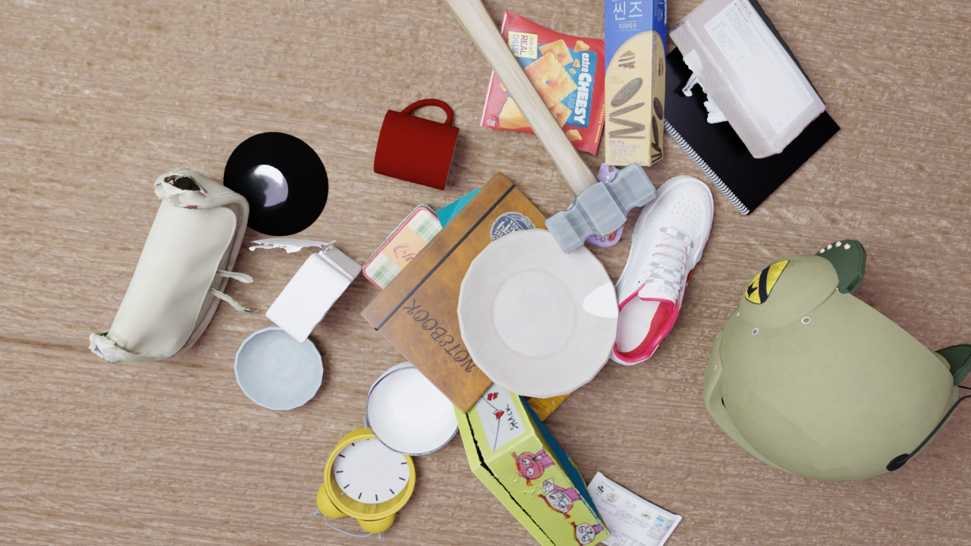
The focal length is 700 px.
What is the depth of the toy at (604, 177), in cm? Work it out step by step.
Opposite edges: (616, 167), (602, 248)
Real span: about 9.8 cm
Apparent span = sqrt((616 - 602)^2 + (248 - 167)^2) = 82 px
Depth = focal length * real span / apparent span = 700 * 9.8 / 82 = 83.7 cm
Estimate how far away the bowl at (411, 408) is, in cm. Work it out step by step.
Opposite edges: (375, 381), (443, 447)
Real span: about 11.6 cm
Apparent span = sqrt((443 - 375)^2 + (447 - 381)^2) = 95 px
Depth = focal length * real span / apparent span = 700 * 11.6 / 95 = 85.5 cm
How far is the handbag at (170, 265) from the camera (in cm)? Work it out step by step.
Opposite edges: (199, 172), (117, 362)
Real span: about 22.5 cm
Apparent span = sqrt((199 - 117)^2 + (362 - 172)^2) = 207 px
Depth = focal length * real span / apparent span = 700 * 22.5 / 207 = 76.1 cm
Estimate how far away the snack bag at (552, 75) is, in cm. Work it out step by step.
Opposite edges: (489, 77), (604, 107)
Real span: about 13.5 cm
Apparent span = sqrt((604 - 489)^2 + (107 - 77)^2) = 119 px
Depth = focal length * real span / apparent span = 700 * 13.5 / 119 = 79.4 cm
